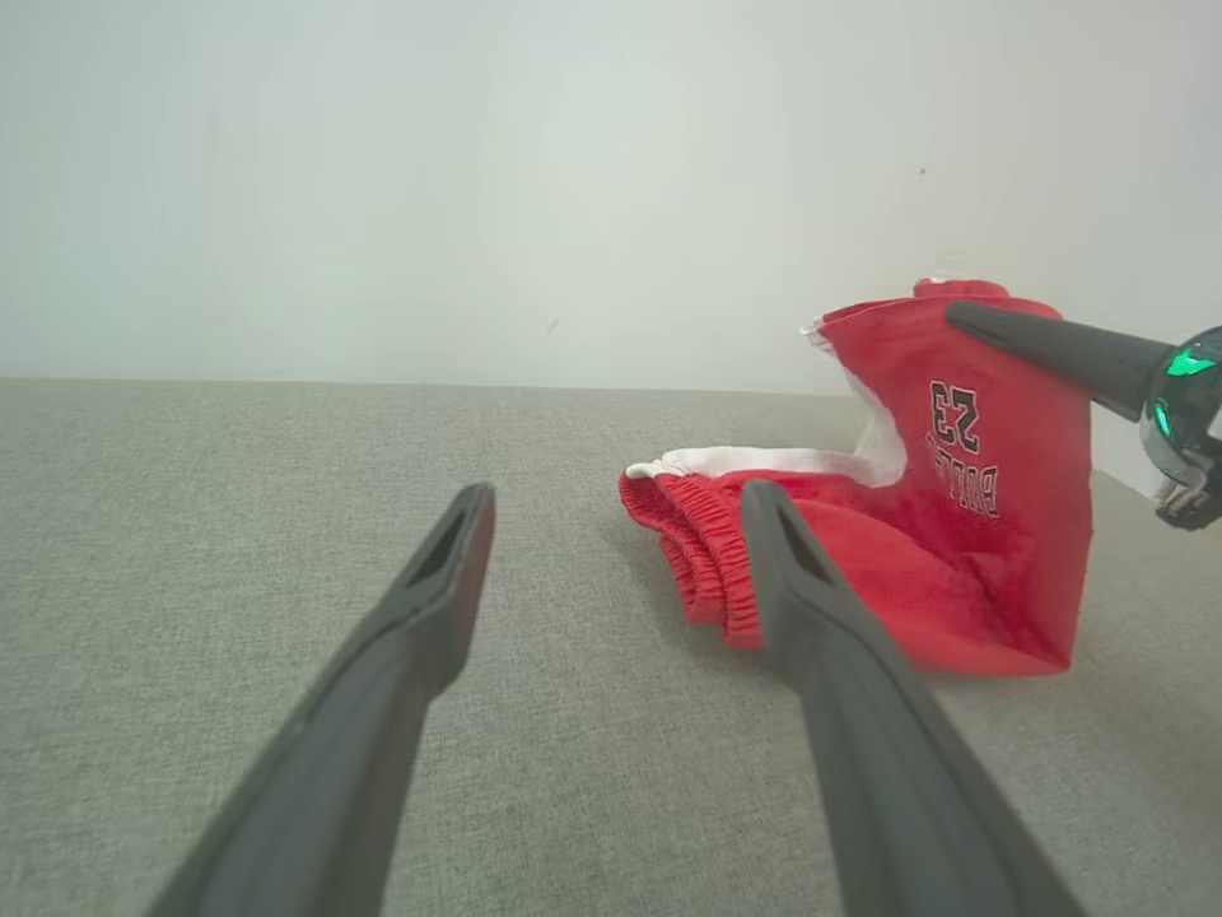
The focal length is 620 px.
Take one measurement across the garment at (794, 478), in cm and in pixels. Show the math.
Physical span ~ 18.8 cm
Endpoints: (623, 478), (1087, 478)
Span in the image = 1087 - 623 = 464 px
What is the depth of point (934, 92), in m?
0.63
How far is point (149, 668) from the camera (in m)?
0.20
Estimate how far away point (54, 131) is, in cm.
42.0
